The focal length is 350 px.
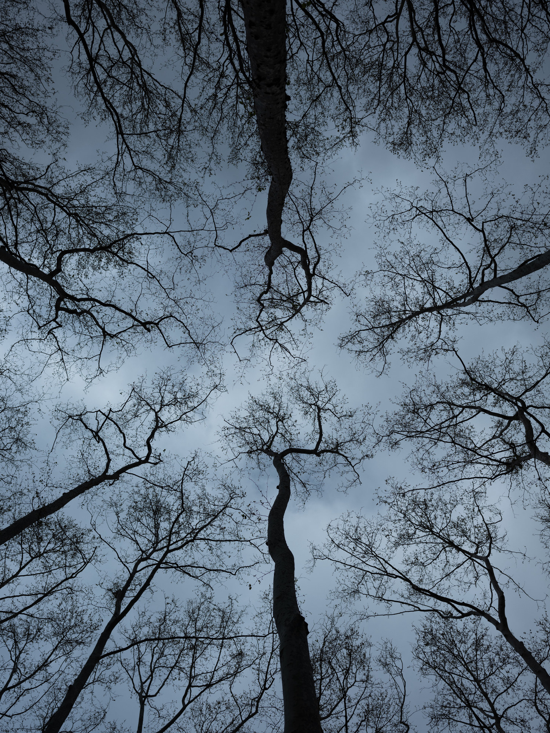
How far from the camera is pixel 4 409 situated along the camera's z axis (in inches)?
316

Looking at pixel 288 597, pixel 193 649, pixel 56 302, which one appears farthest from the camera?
pixel 193 649

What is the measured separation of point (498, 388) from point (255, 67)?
8.74m

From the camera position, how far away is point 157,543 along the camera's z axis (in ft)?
30.6

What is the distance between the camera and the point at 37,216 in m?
6.08

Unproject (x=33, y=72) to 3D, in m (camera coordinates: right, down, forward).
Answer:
(-3.82, -4.66, 5.55)

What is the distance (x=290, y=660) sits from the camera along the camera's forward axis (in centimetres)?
373

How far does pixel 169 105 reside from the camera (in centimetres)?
621

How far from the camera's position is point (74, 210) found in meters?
6.26

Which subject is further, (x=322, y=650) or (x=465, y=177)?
(x=322, y=650)

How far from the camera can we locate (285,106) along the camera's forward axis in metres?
4.76

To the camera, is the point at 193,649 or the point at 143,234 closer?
the point at 143,234

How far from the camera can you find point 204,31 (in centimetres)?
562

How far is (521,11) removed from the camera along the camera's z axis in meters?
5.37

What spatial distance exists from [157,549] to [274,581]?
537 cm

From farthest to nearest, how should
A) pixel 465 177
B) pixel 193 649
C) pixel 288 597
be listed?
pixel 193 649
pixel 465 177
pixel 288 597

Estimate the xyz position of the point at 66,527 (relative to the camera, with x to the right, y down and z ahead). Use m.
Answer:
(-5.26, 4.05, 8.84)

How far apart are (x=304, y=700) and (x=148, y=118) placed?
28.1 feet

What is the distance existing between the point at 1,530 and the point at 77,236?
548 centimetres

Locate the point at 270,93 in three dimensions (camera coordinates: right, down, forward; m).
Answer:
(-0.05, -3.44, 4.42)

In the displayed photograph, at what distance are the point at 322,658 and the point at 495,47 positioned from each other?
15.0m

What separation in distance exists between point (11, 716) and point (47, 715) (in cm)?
224
